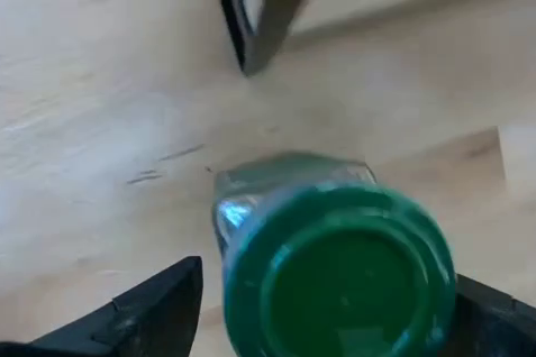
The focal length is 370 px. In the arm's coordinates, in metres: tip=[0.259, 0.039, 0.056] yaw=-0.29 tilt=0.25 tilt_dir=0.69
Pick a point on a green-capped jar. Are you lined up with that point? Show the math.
Green-capped jar: pixel (336, 292)
Where the gripper would land: (293, 268)
Error right in the picture ≈ -0.002 m
Error up in the picture ≈ 0.010 m (as if seen from straight overhead; perspective puts the point's pixel below the landing spot)
Picture right, in the arm's axes = (cos(yaw), sin(yaw)) = (cos(-0.29), sin(-0.29)) = (0.958, -0.286)
Picture up, in the arm's axes = (-sin(yaw), cos(yaw)) = (0.286, 0.958)
Move = error right · picture right + error up · picture up = -0.002 · (0.958, -0.286) + 0.010 · (0.286, 0.958) = (0.001, 0.010) m
New position = tip + move = (0.259, 0.039) + (0.001, 0.010) = (0.260, 0.049) m
Distance to move = √(0.001² + 0.010²) = 0.010 m
Lined up (within 0.02 m)? 0.010 < 0.02, so yes
